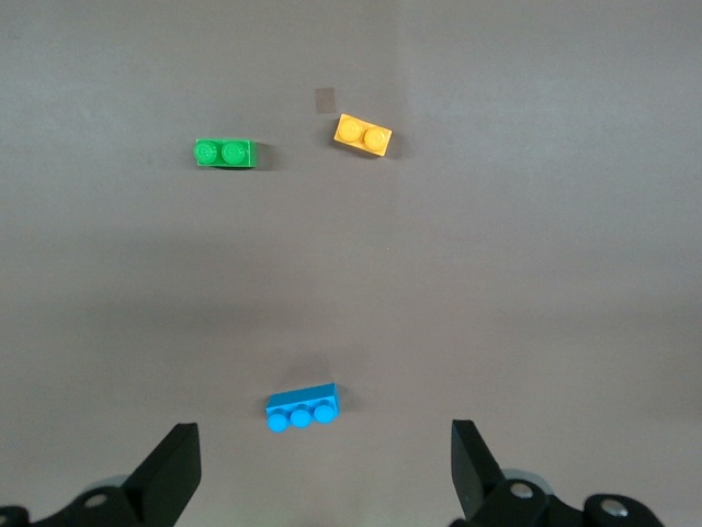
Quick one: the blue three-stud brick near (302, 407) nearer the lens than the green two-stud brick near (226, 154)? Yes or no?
no
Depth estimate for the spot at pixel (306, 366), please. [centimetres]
approximately 59.5 centimetres
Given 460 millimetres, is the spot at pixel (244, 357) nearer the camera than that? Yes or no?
no
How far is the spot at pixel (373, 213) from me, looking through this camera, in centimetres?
approximately 55.2 centimetres
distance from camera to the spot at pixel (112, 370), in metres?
approximately 0.591 metres
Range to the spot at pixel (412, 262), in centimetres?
approximately 56.6 centimetres
